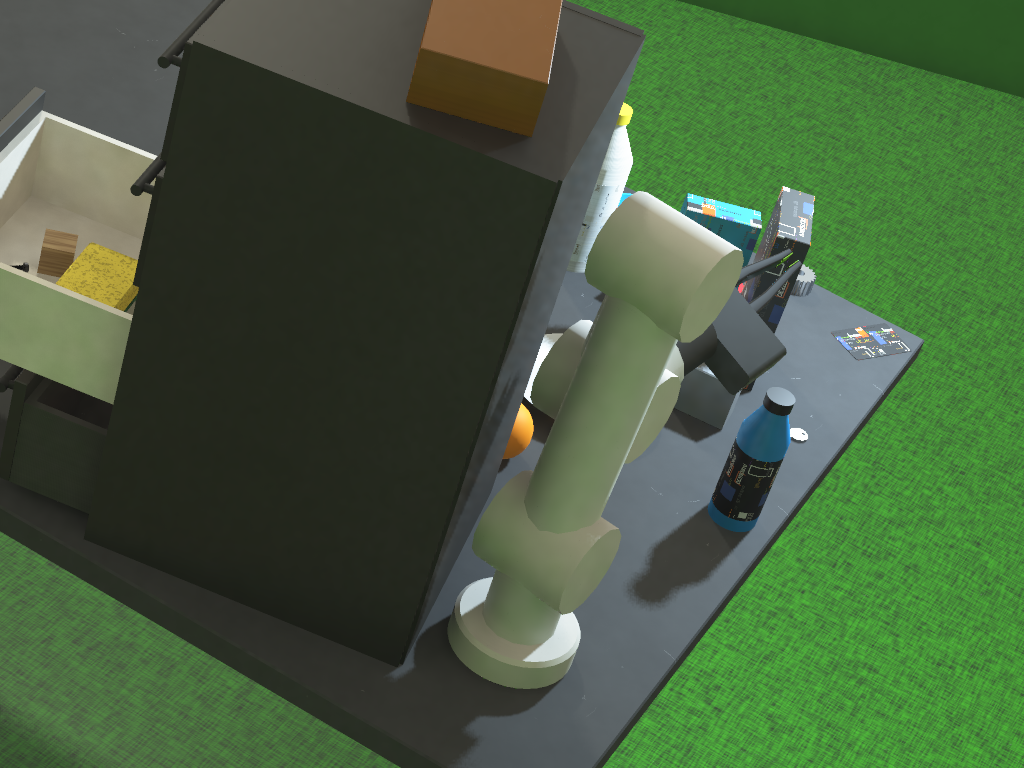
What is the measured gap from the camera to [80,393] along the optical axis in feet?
8.16

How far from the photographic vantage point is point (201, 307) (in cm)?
219.5

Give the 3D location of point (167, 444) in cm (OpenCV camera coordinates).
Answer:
(-30.7, 5.4, 228.5)

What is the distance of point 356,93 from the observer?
2061 mm

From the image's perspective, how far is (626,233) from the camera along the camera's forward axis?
7.082 feet

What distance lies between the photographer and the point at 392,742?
7.475 ft

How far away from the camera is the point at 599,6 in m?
5.50

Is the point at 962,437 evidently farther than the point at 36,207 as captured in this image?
Yes

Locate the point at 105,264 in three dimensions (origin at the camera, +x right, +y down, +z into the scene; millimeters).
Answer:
(-382, -112, 2414)

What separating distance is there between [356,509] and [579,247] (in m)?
0.74

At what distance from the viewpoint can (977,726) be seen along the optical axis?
12.958ft

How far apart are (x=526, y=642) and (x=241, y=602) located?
0.868 ft

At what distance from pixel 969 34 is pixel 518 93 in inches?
146.64

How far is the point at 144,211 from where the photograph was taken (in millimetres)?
2493

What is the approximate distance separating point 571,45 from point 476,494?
45.0cm

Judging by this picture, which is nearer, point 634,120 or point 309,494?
point 309,494

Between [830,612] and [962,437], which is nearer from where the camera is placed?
[830,612]
